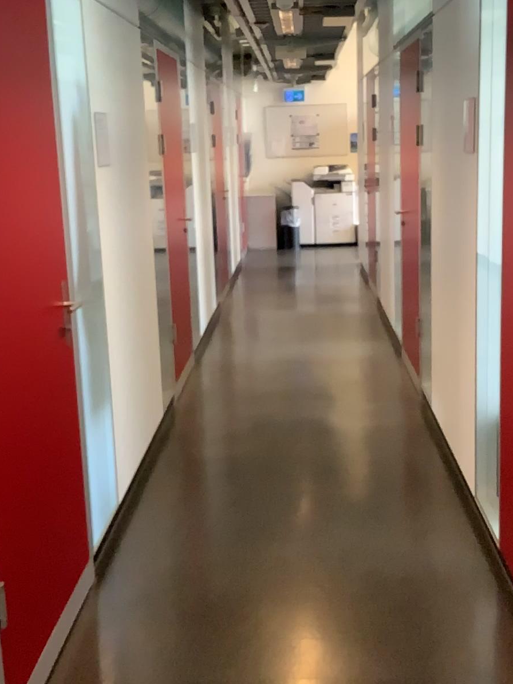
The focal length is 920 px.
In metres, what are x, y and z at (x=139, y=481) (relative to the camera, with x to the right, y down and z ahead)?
(-0.55, 0.66, 4.37)

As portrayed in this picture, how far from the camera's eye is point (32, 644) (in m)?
2.70

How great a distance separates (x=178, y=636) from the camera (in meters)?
3.01

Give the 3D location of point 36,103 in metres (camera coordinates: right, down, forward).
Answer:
(-0.68, -0.74, 2.83)

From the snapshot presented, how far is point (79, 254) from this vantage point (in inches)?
136

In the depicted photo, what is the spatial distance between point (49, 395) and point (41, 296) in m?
0.32

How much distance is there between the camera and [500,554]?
3382 mm

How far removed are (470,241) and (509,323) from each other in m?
0.91

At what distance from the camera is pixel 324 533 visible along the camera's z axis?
3716 millimetres

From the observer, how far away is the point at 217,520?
3.89 meters

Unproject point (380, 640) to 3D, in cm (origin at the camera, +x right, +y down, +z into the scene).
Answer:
(39, 94, 294)

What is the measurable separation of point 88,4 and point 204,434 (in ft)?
7.68

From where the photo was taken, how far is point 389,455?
14.9ft

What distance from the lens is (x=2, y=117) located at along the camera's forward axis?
252cm

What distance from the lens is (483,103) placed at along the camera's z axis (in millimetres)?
3413
